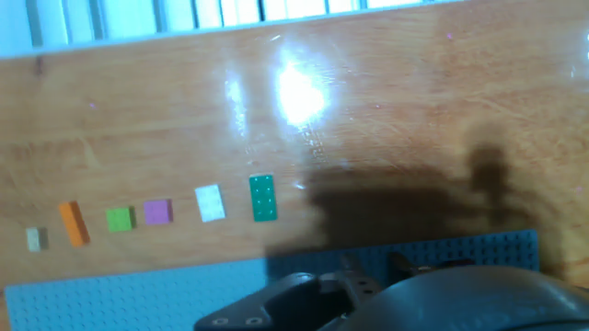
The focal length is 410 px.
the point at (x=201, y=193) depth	11.3 in
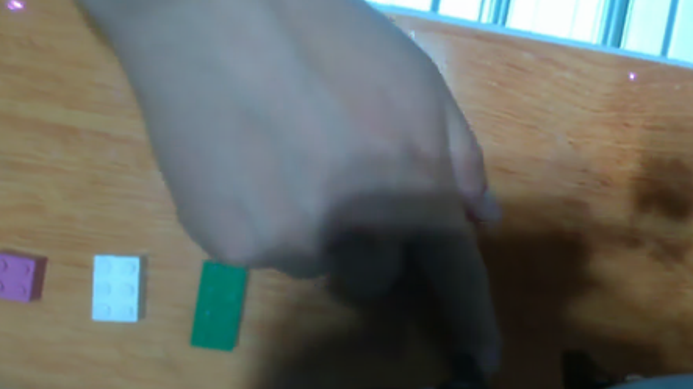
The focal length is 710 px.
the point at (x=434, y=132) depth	7.8 in
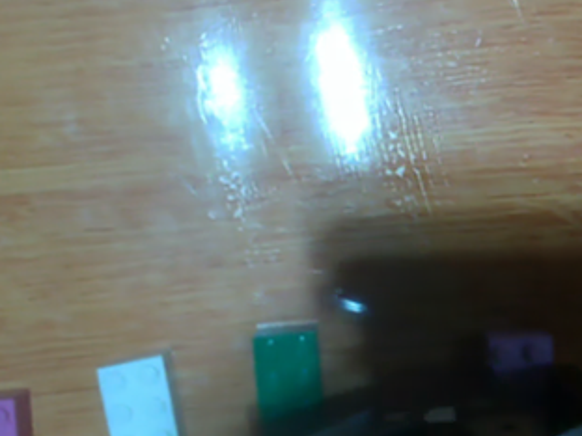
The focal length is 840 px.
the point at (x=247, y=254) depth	8.7 in
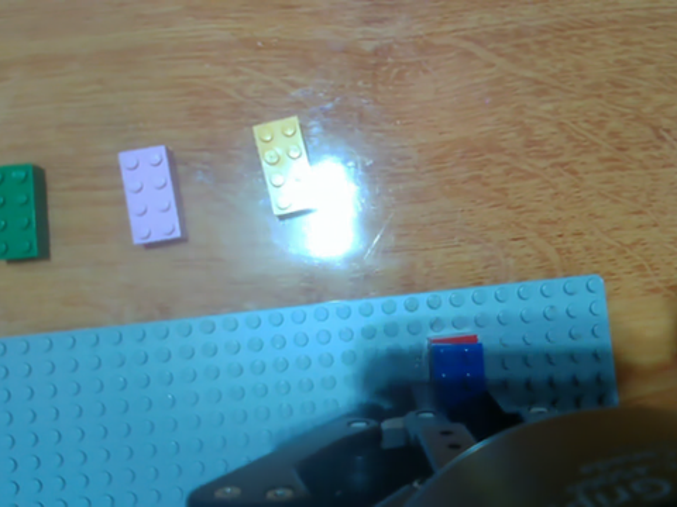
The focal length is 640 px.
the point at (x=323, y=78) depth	9.1 in
